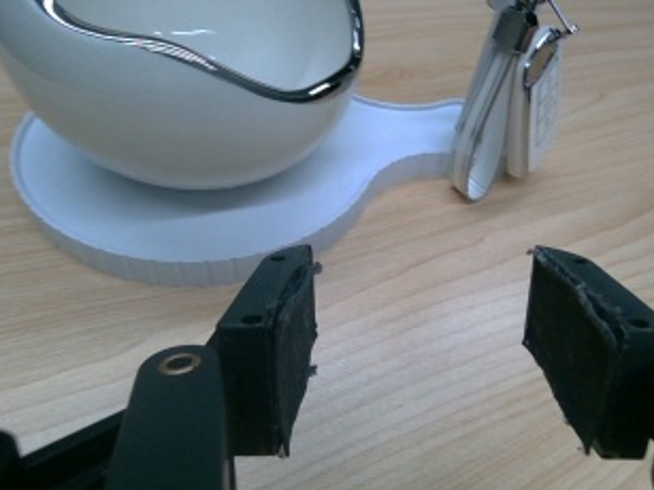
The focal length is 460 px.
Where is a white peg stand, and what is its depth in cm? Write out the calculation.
Location: (165, 237)
Edges: (26, 203), (389, 187)
Apparent span = √((389 − 26)² + (203 − 187)²) = 363 px
Physical span ≈ 16.0 cm
Depth = focal length × physical span / apparent span = 460 × 16.0 / 363 = 20.3 cm
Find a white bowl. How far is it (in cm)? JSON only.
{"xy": [192, 90], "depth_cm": 14.2}
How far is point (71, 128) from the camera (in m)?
0.15
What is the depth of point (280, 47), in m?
0.23
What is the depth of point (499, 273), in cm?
21.9
